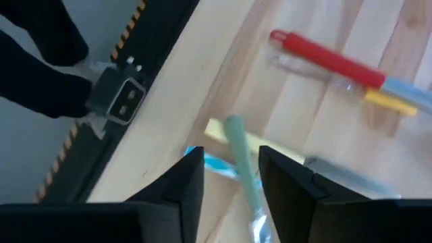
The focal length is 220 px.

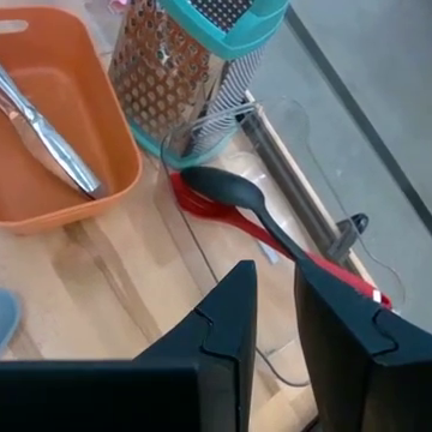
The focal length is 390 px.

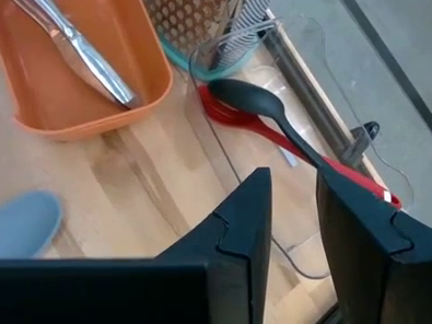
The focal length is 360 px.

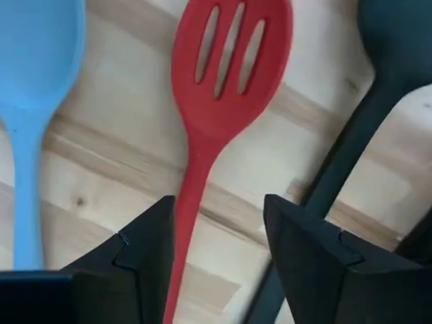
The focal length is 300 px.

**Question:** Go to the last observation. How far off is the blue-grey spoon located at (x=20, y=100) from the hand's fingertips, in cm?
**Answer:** 11.6 centimetres

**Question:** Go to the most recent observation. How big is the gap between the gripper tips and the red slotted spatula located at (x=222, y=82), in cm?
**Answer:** 8.2 centimetres

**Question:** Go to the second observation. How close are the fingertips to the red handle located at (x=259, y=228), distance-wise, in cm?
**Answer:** 30.9 centimetres

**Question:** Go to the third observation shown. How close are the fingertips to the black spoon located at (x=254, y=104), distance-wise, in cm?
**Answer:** 29.6 centimetres

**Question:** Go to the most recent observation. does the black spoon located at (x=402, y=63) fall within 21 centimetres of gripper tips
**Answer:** yes

